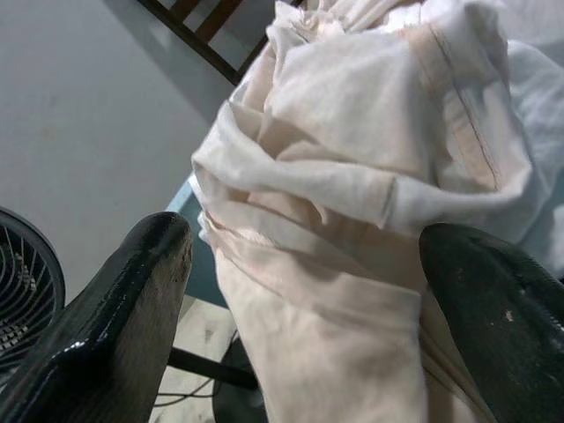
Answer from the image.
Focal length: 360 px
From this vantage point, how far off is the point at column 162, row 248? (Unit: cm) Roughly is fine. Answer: 8 cm.
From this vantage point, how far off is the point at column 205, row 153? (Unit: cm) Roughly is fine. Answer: 16 cm.
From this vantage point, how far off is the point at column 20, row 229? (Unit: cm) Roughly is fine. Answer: 47 cm.
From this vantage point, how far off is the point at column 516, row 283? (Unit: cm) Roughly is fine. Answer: 6 cm.
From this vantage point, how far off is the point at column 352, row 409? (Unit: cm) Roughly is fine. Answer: 10 cm.
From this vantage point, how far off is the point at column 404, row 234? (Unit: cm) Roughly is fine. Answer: 10 cm.
